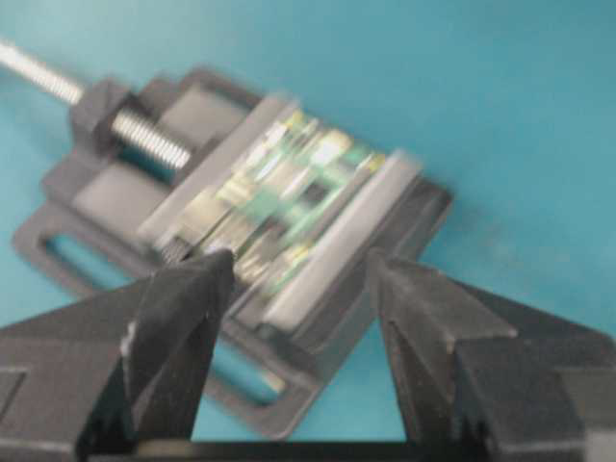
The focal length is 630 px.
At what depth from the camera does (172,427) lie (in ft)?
0.381

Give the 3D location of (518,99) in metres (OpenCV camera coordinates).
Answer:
(0.134, -0.088, 0.392)

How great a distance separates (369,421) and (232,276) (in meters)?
0.163

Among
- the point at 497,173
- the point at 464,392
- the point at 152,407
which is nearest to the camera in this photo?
the point at 464,392

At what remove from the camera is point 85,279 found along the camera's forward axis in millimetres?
338

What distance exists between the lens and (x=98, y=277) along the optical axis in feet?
1.125

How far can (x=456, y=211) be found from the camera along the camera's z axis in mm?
350

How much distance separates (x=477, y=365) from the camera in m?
0.080

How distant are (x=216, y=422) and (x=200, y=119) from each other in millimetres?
167

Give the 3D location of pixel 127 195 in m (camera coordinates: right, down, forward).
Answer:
(-0.095, -0.023, 0.334)

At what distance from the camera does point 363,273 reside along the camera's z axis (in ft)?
0.911

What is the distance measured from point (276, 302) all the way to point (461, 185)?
150 millimetres

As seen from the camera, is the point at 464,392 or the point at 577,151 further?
the point at 577,151

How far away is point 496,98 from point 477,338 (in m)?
0.336

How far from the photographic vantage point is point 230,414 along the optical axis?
0.291 metres

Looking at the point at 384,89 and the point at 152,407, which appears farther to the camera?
the point at 384,89

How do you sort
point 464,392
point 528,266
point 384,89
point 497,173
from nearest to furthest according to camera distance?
1. point 464,392
2. point 528,266
3. point 497,173
4. point 384,89

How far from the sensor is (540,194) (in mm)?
352

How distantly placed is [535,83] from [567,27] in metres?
0.061

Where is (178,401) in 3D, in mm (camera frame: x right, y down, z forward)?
(-24, 31, 121)

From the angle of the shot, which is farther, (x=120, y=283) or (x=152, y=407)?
(x=120, y=283)

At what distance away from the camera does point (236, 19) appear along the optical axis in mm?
451

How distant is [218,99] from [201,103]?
1.1 centimetres
